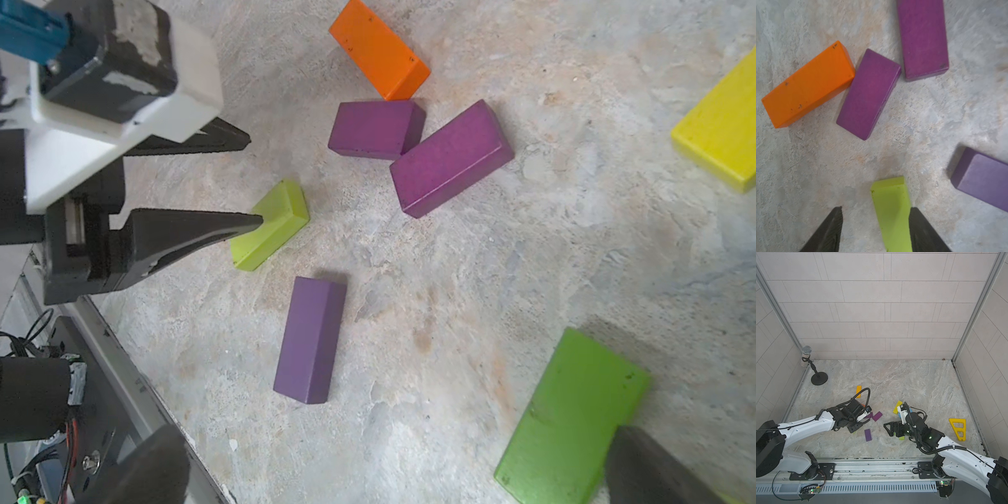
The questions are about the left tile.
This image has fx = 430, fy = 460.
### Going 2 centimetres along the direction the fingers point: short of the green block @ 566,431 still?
yes

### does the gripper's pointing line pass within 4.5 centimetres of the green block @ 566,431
no

